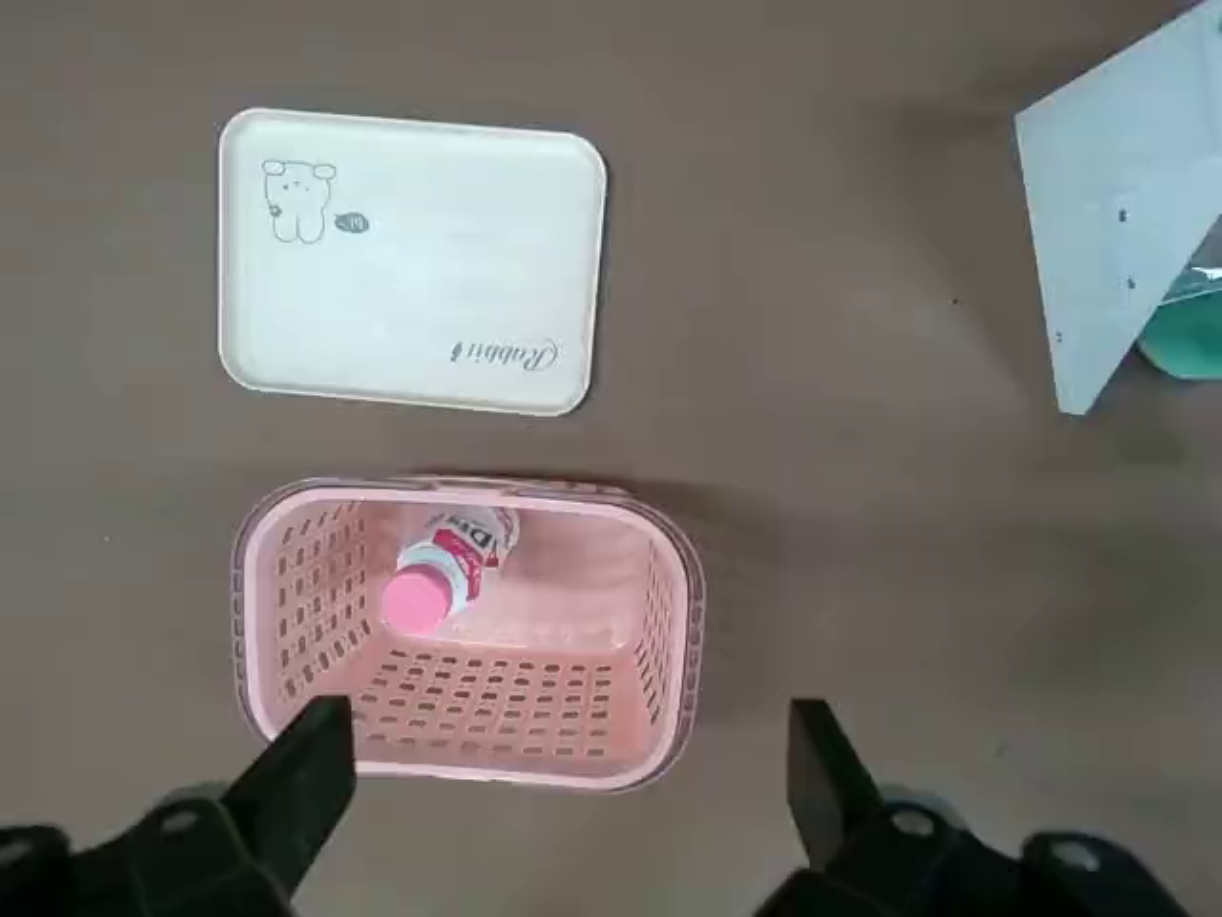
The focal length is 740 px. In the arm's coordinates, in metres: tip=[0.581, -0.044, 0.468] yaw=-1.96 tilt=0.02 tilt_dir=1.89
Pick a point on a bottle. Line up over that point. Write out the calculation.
Bottle: at (443, 568)
Spot straight below the gripper: (622, 450)
Offset right in the picture ≈ -0.106 m
Offset up in the picture ≈ -0.051 m
Picture right, in the arm's axes = (cos(yaw), sin(yaw)) = (cos(-1.96), sin(-1.96)) = (-0.379, -0.925)
Picture up, in the arm's axes = (-sin(yaw), cos(yaw)) = (0.925, -0.379)
Move = offset right × picture right + offset up × picture up = -0.106 × (-0.379, -0.925) + (-0.051) × (0.925, -0.379) = (-0.007, 0.117) m
Target = tip + move = (0.581, -0.044) + (-0.007, 0.117) = (0.574, 0.073) m
Length of the move = √((-0.007)² + 0.117²) = 0.117 m
Lined up before the move (within 0.02 m)? 0.117 ≥ 0.02, so no
